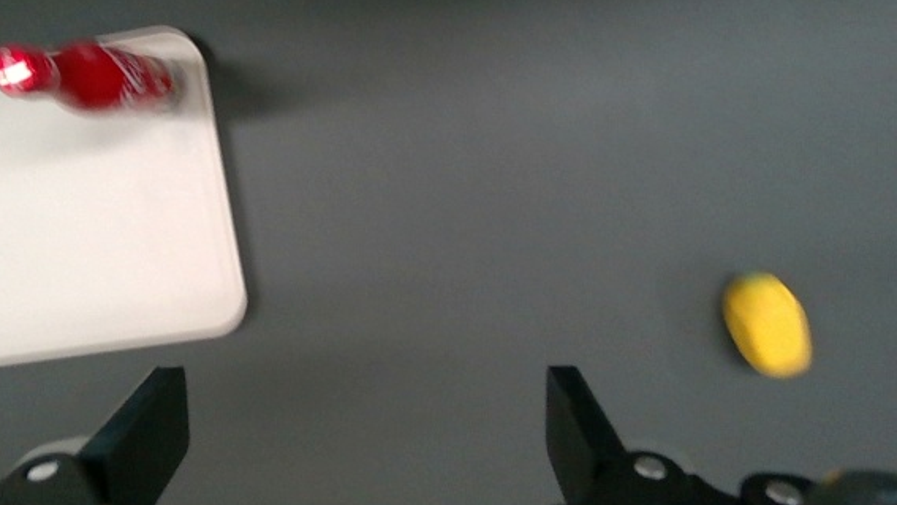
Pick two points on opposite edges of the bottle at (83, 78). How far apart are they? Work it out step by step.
True size: about 4.7 cm
Opposite edges: (83, 40), (83, 110)
Size in pixels = 110 - 40 = 70 px
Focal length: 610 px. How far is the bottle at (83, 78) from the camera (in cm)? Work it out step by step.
Depth = focal length * true size / size in pixels = 610 * 4.7 / 70 = 41.0 cm
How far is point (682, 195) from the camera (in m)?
0.520
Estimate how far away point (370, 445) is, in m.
0.550
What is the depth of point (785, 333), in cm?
48.3
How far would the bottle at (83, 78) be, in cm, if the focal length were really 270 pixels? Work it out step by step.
Depth = focal length * true size / size in pixels = 270 * 4.7 / 70 = 18.1 cm
